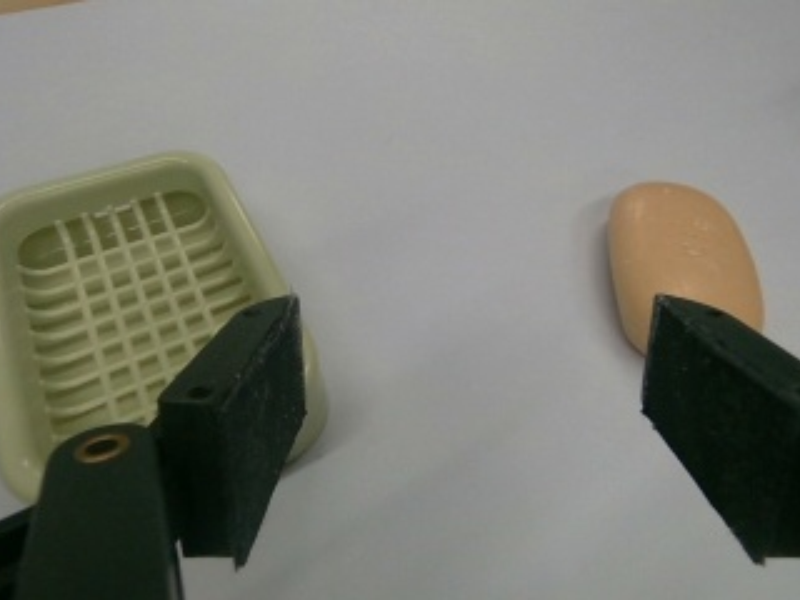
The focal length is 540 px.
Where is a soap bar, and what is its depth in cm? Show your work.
Position in the image: (681, 256)
Edges: (613, 274), (745, 246)
Span in the image = √((745 − 613)² + (274 − 246)²) = 135 px
Actual span ≈ 5.5 cm
Distance = focal length × actual span ÷ span in the image = 540 × 5.5 ÷ 135 = 22.0 cm
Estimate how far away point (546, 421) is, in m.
0.189
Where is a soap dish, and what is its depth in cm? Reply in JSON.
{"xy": [121, 261], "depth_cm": 19.8}
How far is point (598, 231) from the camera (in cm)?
24.7
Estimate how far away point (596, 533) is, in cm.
16.8
